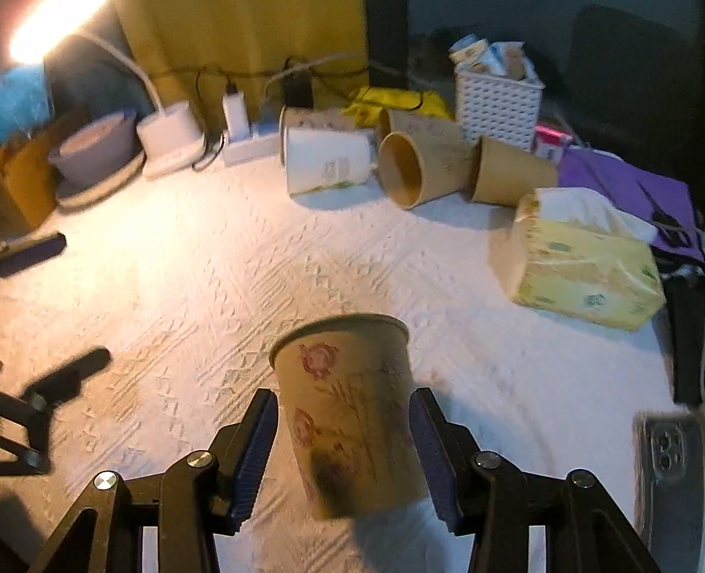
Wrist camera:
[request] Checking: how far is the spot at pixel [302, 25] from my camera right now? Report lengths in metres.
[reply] About 0.333 metres
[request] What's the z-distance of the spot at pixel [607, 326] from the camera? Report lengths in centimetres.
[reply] About 20.6 centimetres
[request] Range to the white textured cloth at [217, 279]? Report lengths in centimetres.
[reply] About 26.4 centimetres
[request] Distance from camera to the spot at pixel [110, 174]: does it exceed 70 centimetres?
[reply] No
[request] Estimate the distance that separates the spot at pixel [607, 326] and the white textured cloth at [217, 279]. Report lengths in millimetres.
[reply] About 322 millimetres
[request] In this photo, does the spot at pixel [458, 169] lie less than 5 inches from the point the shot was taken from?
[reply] No
